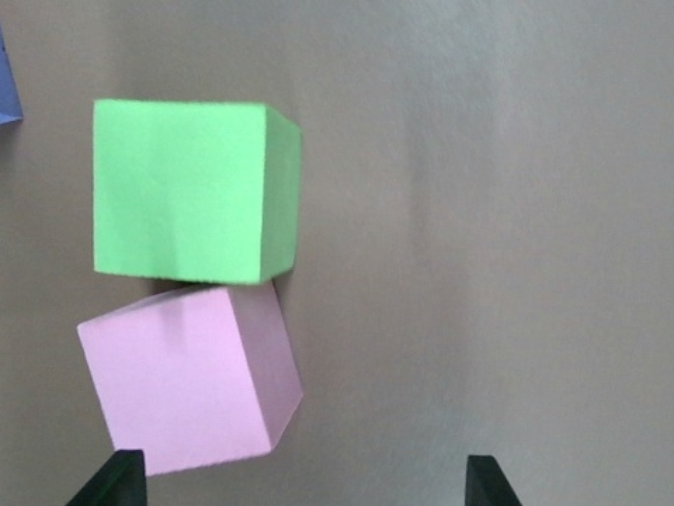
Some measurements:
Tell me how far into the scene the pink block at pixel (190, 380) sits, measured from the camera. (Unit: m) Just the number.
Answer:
0.196
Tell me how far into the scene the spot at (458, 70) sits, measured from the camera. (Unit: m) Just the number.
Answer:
0.228
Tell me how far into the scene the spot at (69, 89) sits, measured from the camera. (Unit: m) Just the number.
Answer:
0.248
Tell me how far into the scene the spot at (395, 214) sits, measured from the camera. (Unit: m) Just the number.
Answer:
0.238
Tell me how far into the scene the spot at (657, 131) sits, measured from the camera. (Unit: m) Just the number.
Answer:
0.221
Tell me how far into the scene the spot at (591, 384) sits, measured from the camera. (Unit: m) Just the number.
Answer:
0.237
